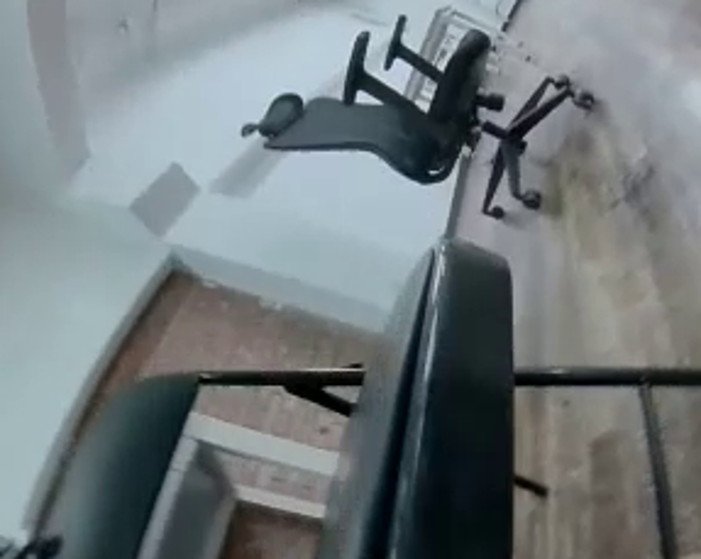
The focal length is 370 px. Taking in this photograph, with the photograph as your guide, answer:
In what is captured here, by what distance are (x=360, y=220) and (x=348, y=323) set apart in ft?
3.026

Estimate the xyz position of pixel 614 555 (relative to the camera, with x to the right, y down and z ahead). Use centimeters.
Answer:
(34.4, 36.4, 31.7)

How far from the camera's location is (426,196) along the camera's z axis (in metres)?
3.025

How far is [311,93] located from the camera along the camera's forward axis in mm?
3824

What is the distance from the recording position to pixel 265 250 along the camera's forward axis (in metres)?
2.035

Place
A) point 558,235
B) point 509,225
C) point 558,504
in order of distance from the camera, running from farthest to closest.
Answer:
point 509,225 > point 558,235 > point 558,504

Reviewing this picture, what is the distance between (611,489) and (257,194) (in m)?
2.582

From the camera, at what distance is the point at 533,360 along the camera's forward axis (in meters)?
0.805

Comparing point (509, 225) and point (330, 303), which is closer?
point (509, 225)

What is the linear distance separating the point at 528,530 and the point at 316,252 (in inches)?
68.22

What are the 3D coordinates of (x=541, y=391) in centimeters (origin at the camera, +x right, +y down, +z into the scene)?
(41.7, 23.8, 71.7)

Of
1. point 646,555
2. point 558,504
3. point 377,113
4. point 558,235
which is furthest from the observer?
point 377,113

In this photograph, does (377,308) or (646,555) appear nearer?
(646,555)

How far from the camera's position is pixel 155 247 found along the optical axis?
1921mm

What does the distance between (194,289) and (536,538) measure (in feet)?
6.462

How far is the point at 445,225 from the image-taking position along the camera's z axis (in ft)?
9.183

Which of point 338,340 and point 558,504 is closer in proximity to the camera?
point 558,504

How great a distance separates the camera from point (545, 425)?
0.634 m

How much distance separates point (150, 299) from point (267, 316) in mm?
583

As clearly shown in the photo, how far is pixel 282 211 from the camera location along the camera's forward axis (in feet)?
8.308

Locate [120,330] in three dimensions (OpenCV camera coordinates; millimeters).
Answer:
(-1059, 180, 1678)

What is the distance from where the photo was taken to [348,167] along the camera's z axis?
3067 millimetres

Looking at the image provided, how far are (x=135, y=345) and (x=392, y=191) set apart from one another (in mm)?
2034
